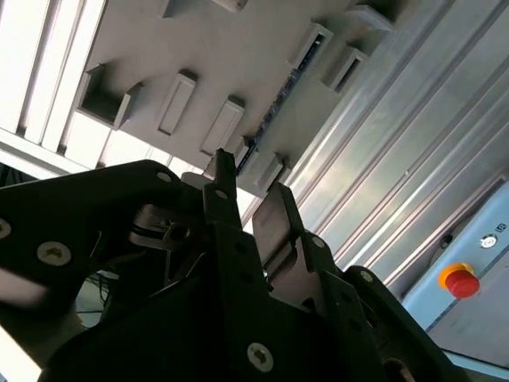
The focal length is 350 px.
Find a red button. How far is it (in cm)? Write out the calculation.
Position in the image: (462, 284)
Edges: (451, 273), (472, 294)
Apparent span = sqrt((472 - 451)**2 + (294 - 273)**2) = 30 px
Actual span ~ 2.9 cm
Depth = focal length * actual span / apparent span = 350 * 2.9 / 30 = 33.8 cm
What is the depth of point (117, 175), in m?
0.105
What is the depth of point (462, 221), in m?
0.381
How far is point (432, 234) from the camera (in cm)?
39.1
